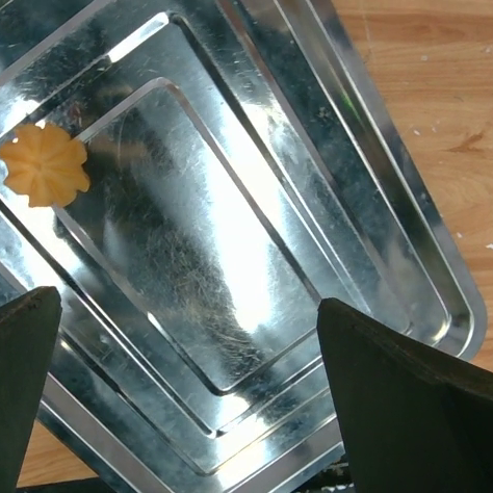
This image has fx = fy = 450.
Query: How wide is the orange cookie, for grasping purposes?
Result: 1.4 inches
